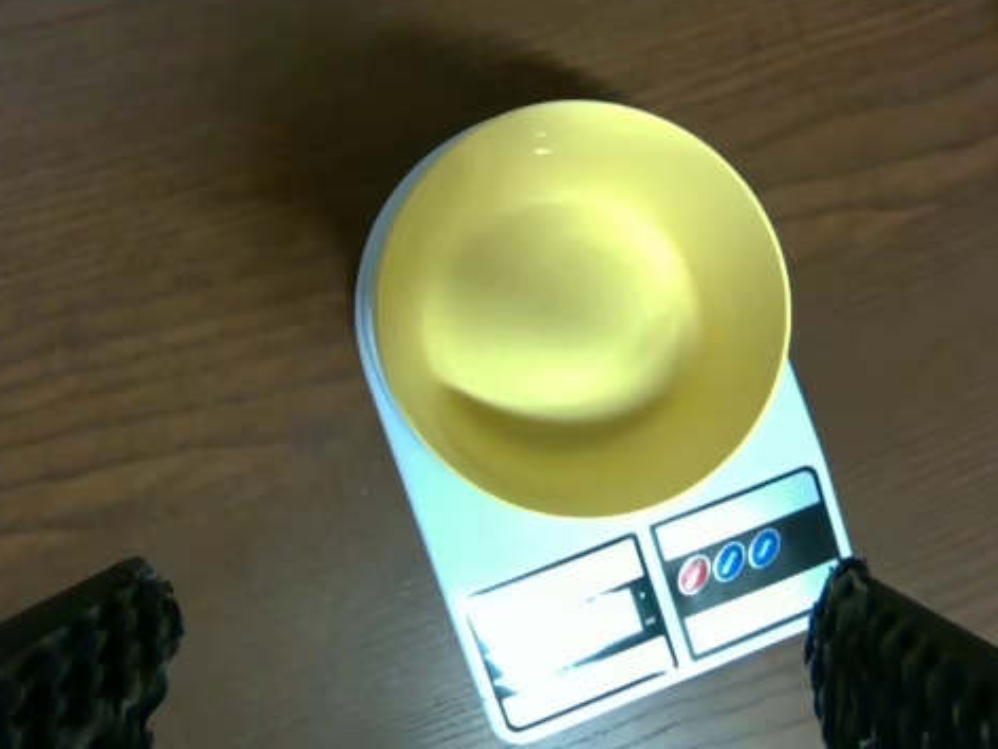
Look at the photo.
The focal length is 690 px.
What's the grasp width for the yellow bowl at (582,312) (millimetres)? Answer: roughly 118mm
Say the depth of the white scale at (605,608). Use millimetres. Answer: Estimated at 252mm.
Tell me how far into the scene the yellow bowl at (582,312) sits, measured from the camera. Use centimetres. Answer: 23.5cm, roughly.
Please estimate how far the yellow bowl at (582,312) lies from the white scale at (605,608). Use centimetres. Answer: About 10.9cm.
